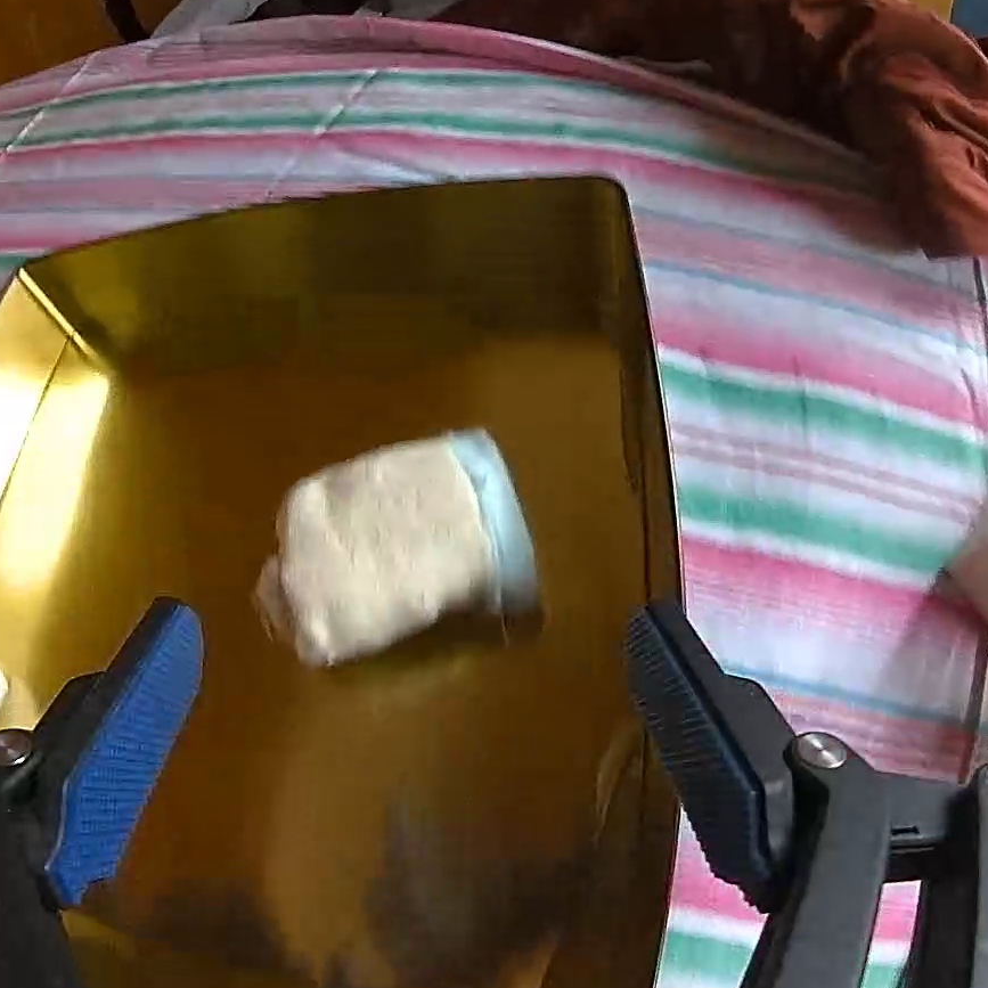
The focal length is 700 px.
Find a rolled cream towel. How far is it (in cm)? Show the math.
Position in the image: (393, 544)
Edge pixels: (258, 584), (522, 511)
Size in pixels = √((522 - 258)² + (584 - 511)²) = 274 px
Physical size ≈ 7.6 cm
Depth = focal length · physical size / size in pixels = 700 · 7.6 / 274 = 19.4 cm
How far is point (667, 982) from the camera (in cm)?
13.4
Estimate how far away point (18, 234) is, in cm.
41.0
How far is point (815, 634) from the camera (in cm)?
17.9
